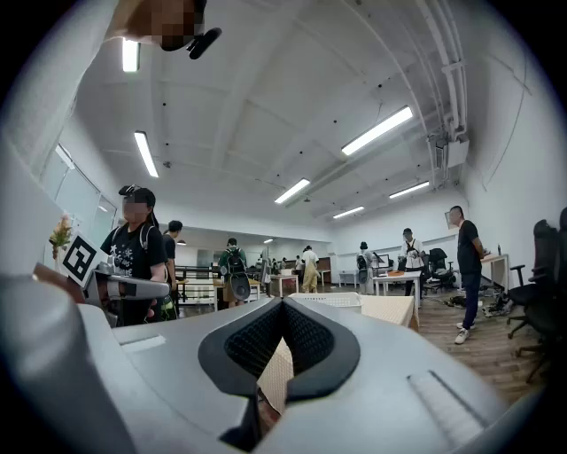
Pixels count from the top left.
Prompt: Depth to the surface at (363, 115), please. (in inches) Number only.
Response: 70.3

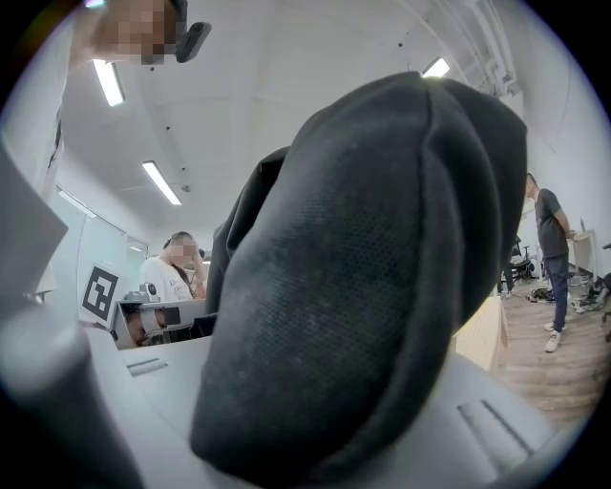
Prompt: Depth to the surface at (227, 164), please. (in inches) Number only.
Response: 101.2

